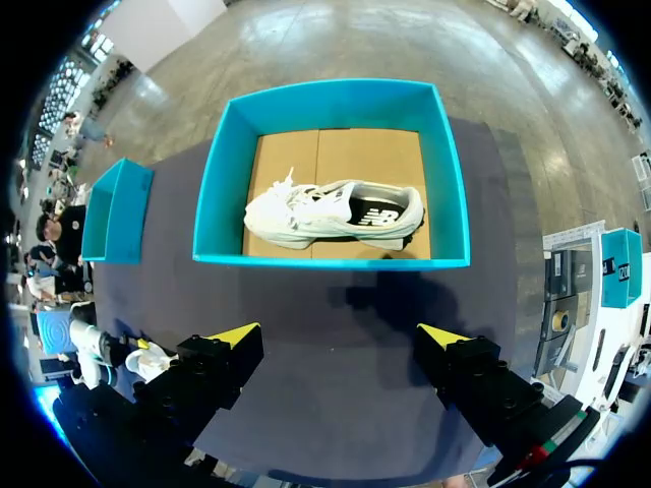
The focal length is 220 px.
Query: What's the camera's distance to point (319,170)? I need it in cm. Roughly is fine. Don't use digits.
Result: Thirty-nine centimetres
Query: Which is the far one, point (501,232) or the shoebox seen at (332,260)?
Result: Point (501,232)
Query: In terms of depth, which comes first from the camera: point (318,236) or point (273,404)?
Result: Point (318,236)
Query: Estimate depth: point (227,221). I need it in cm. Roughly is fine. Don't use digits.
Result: Thirty-four centimetres
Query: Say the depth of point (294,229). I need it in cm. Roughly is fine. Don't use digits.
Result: Thirty-one centimetres
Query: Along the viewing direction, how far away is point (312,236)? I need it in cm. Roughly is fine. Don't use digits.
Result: Thirty-one centimetres
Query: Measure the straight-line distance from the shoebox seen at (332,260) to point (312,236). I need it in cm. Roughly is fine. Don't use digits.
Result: Nine centimetres
